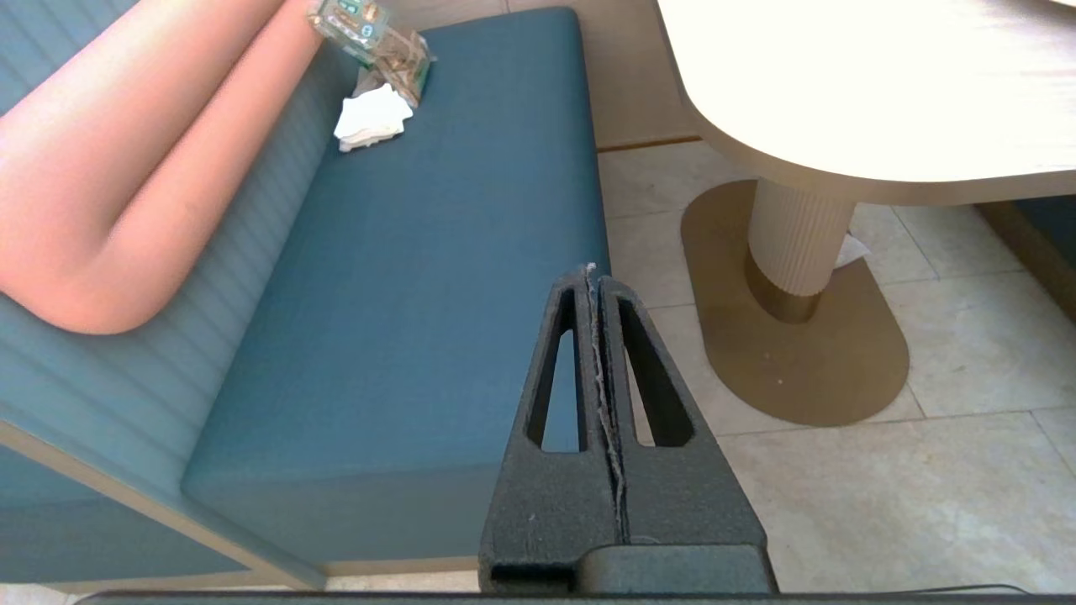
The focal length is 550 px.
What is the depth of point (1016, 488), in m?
0.912
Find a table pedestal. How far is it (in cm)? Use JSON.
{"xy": [801, 333], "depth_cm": 116.0}
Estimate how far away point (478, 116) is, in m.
1.063
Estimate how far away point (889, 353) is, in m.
1.100
